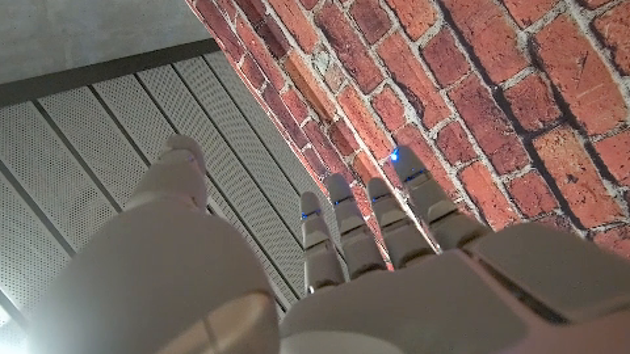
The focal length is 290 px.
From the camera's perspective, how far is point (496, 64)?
0.510m

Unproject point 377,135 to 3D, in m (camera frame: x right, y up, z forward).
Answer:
(0.143, 0.085, 0.684)

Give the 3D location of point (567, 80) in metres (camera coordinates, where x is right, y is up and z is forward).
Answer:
(0.391, 0.135, 0.469)

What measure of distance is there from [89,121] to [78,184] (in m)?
0.256

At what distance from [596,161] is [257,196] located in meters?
1.300

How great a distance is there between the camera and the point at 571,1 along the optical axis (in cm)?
43.6

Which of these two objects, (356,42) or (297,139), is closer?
(356,42)

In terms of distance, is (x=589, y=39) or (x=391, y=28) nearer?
(x=589, y=39)

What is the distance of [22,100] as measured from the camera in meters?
1.086

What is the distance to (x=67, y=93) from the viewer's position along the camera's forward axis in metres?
1.183

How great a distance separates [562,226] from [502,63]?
30.2 centimetres

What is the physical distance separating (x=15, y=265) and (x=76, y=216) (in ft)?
0.677

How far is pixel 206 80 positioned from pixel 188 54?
156 mm

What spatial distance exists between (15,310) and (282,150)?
1270 mm

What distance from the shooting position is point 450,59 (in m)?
0.543

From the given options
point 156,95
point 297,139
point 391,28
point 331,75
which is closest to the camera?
point 391,28

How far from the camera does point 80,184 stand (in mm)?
1082

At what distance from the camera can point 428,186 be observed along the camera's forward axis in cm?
12.6

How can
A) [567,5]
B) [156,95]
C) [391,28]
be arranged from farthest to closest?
[156,95]
[391,28]
[567,5]

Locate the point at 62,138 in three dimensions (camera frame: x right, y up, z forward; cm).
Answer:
(-94.7, 12.9, 110.9)

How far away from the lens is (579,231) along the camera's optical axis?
534 mm

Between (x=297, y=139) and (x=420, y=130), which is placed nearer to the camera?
(x=420, y=130)

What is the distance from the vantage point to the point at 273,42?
744mm
